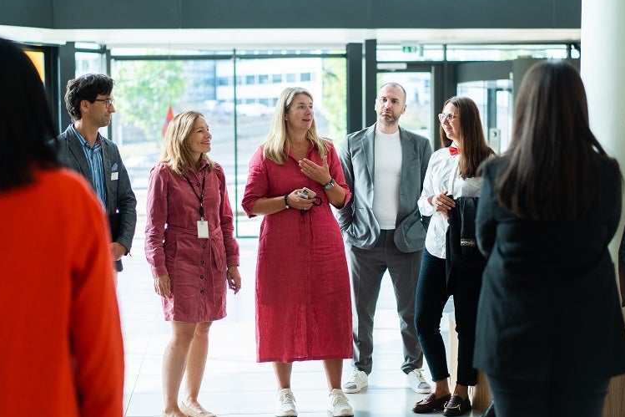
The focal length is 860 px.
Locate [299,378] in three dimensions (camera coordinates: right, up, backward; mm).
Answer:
(-80, -1083, -5512)

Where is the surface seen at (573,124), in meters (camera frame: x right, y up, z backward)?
(0.75, 0.24, -2.50)

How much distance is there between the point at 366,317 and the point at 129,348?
207 centimetres

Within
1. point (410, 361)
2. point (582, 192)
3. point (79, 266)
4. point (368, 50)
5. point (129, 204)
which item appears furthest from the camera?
point (368, 50)

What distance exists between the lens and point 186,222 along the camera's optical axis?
4.40 metres

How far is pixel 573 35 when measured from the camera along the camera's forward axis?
11.5m

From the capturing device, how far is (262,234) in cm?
472

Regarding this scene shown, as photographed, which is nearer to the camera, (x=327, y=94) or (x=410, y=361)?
(x=410, y=361)

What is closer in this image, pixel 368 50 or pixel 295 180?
pixel 295 180

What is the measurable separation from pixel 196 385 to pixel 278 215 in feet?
3.36

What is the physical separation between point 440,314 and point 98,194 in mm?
1909

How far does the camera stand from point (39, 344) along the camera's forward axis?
1.79 meters

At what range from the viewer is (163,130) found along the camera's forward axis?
42.4ft

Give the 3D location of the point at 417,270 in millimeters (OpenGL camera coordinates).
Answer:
(635, -373, -5233)

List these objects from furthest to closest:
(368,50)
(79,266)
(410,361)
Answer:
(368,50) > (410,361) > (79,266)

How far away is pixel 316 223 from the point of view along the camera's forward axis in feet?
15.3

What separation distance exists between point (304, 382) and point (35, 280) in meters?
3.78

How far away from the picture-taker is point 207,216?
4.45m

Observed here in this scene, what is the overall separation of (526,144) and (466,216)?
1842 millimetres

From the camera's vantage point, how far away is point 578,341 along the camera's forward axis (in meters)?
2.47

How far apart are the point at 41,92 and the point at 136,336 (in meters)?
5.24

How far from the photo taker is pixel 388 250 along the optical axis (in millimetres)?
5192

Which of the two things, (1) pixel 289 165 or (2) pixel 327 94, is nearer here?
(1) pixel 289 165
